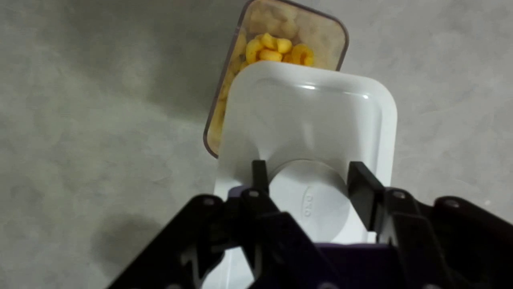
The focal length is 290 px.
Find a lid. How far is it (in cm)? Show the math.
Pixel: (314, 114)
Endpoints: (222, 139), (391, 167)
Size in pixels = √((391 − 222)² + (167 − 139)²) = 171 px
Actual size ≈ 10.7 cm
Depth = focal length × actual size / size in pixels = 290 × 10.7 / 171 = 18.1 cm
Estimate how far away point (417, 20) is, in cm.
41.2
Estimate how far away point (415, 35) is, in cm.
41.5
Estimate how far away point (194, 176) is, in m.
0.445
